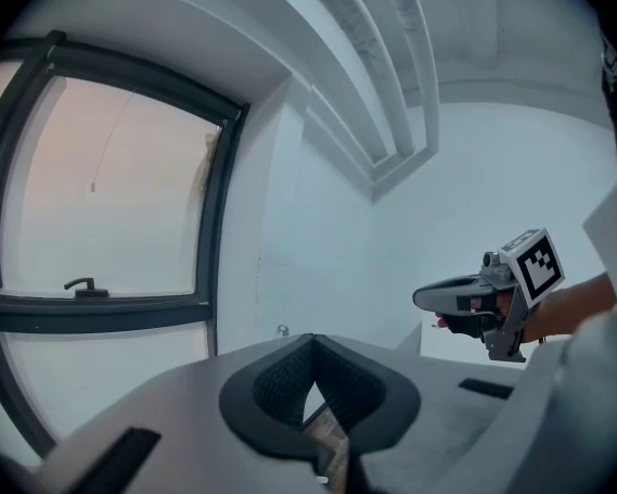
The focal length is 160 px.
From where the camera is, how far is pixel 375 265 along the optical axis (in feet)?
4.049

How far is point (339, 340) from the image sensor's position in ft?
0.288

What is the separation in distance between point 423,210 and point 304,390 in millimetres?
1332

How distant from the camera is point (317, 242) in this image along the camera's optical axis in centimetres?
70.7

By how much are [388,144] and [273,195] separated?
3.903 feet

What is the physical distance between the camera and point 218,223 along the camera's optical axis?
22.73 inches

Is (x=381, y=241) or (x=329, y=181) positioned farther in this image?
(x=381, y=241)

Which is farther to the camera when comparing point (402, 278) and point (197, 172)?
point (402, 278)

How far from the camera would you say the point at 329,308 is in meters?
0.822

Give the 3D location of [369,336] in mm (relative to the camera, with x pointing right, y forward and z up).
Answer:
(497, 1184, -729)

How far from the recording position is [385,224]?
1.216 m

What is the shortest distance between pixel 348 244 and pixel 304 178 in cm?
49.7

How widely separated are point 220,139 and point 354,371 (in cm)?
82.2

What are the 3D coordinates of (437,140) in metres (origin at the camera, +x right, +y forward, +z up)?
(0.906, 0.868, 0.773)

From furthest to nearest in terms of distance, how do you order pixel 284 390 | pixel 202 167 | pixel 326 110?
pixel 326 110, pixel 202 167, pixel 284 390

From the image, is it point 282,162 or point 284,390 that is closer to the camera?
point 284,390

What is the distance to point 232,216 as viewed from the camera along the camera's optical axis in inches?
21.04

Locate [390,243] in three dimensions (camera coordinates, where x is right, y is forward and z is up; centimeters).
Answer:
(63.3, 117.7, 2.9)

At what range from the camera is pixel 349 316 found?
1.046 m

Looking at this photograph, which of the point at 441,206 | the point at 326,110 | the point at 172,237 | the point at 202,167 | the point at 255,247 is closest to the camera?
the point at 255,247

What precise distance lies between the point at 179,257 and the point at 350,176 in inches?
38.48

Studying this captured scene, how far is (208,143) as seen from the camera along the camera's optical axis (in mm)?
575

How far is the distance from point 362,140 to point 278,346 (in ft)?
4.533
